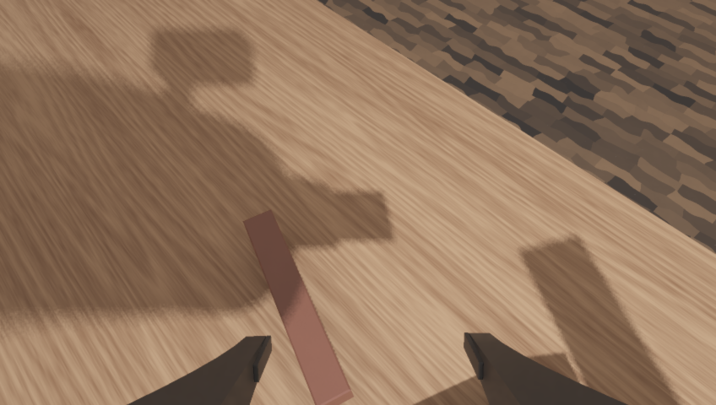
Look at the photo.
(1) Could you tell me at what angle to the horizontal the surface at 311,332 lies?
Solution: 0°
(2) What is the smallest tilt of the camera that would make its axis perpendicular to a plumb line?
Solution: 59°
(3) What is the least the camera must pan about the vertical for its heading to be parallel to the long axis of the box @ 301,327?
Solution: 23°
